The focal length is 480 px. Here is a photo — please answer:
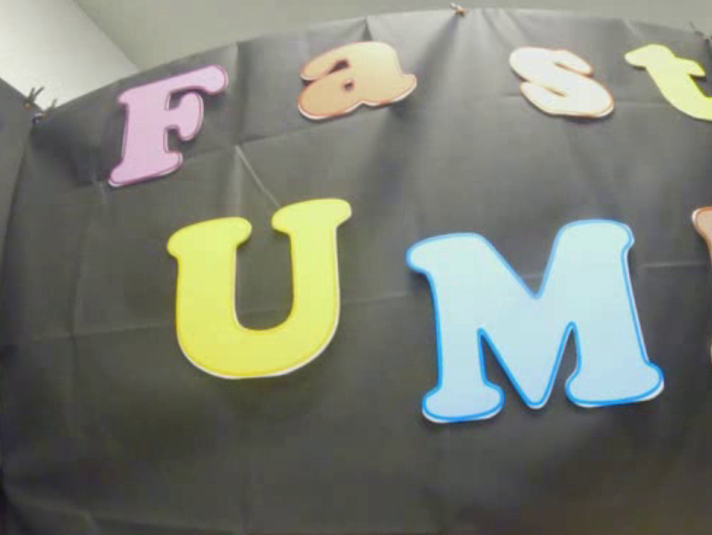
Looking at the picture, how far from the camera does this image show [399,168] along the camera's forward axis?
86.9cm

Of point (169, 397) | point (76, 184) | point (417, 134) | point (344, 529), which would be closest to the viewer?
point (344, 529)

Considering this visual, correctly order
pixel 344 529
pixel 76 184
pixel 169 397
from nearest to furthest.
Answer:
pixel 344 529 < pixel 169 397 < pixel 76 184

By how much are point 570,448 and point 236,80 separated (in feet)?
3.824

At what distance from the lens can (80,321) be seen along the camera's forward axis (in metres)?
0.846

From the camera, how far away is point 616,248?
0.716 metres

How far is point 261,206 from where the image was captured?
2.919 feet

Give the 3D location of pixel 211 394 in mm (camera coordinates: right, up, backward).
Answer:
(-243, -237, -728)

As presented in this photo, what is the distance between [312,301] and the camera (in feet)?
2.543

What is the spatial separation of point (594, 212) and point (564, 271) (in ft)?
0.526

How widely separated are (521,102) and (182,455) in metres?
1.022

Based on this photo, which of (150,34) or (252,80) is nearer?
(252,80)

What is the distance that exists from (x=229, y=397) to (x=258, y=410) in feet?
0.193

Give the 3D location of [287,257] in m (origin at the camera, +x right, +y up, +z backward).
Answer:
(-0.121, 0.022, -0.828)

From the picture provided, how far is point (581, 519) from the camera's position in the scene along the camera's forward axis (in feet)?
1.861

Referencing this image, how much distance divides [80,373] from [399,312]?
0.638 meters

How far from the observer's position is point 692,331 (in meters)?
0.648

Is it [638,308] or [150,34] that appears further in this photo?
[150,34]

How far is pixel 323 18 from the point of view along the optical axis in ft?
9.481

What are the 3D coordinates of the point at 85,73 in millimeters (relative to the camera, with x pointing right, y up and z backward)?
(-1643, 1544, -2417)

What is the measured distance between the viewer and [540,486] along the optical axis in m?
0.593

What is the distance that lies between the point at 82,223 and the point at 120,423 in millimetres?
552

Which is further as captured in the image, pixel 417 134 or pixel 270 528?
pixel 417 134
